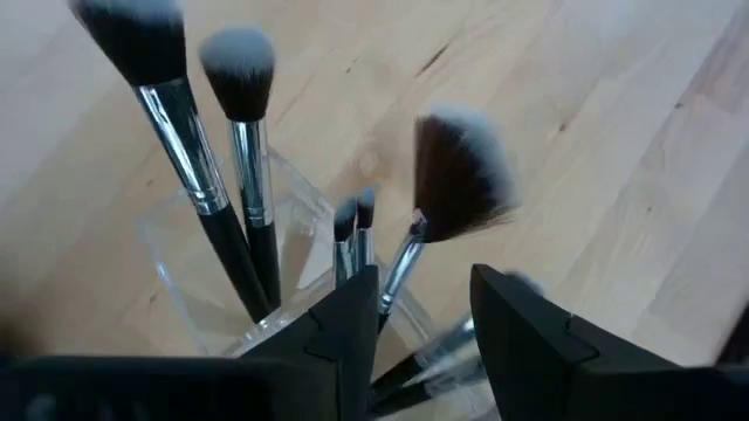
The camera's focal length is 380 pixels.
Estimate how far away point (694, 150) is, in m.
0.234
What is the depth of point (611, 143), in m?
0.232
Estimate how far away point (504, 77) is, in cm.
23.6
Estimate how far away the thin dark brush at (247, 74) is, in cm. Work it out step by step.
True size ~ 1.9 cm
Endpoints: (206, 74), (273, 74)
Size in the image = 273 - 206 = 67 px
Depth = focal length * true size / size in the image = 380 * 1.9 / 67 = 10.8 cm
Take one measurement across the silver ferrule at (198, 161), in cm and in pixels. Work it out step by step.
True size ~ 4.5 cm
Endpoints: (160, 84), (222, 209)
Size in the image = sqrt((222 - 160)**2 + (209 - 84)**2) = 140 px
